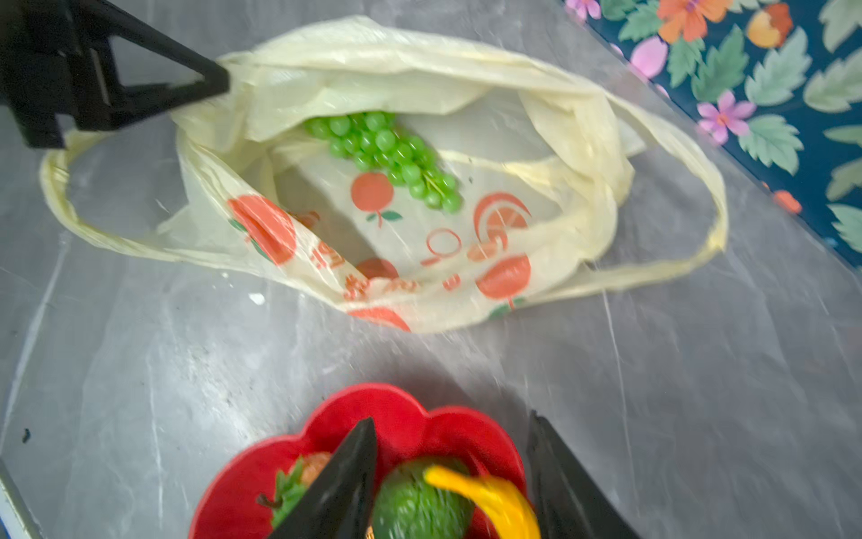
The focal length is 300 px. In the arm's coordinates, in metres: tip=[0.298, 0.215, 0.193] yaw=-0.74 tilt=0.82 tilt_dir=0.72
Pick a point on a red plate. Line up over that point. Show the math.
Red plate: pixel (396, 405)
Going straight down, the gripper lands at: (420, 397)
Gap right in the image ≈ -0.020 m
Gap up in the image ≈ -0.003 m
Image right, in the arm's axes = (cos(yaw), sin(yaw)) = (cos(-0.74), sin(-0.74)) = (0.738, -0.674)
Image up, in the arm's axes = (-sin(yaw), cos(yaw)) = (0.674, 0.738)
Move = gap right × image right + gap up × image up = -0.020 × (0.738, -0.674) + (-0.003) × (0.674, 0.738) = (-0.017, 0.011) m
New position = tip + move = (0.298, 0.215) + (-0.017, 0.011) = (0.281, 0.226) m
Distance to move = √((-0.017)² + 0.011²) = 0.02025 m
Already lined up (within 0.02 m)? 0.02025 ≥ 0.02, so no
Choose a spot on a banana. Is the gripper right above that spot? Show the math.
Banana: pixel (485, 499)
Going straight down, the gripper lands at: (420, 397)
Gap right in the image ≈ 0.040 m
Gap up in the image ≈ -0.054 m
Image right, in the arm's axes = (cos(yaw), sin(yaw)) = (cos(-0.74), sin(-0.74)) = (0.738, -0.674)
Image up, in the arm's axes = (-sin(yaw), cos(yaw)) = (0.674, 0.738)
Move = gap right × image right + gap up × image up = 0.040 × (0.738, -0.674) + (-0.054) × (0.674, 0.738) = (-0.007, -0.067) m
New position = tip + move = (0.298, 0.215) + (-0.007, -0.067) = (0.291, 0.148) m
Distance to move = √((-0.007)² + (-0.067)²) = 0.067 m
Lined up (within 0.02 m)? 0.067 ≥ 0.02, so no
